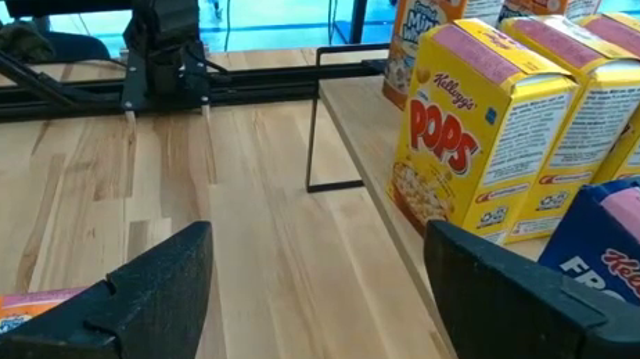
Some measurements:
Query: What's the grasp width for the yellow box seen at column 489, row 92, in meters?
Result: ~0.079 m
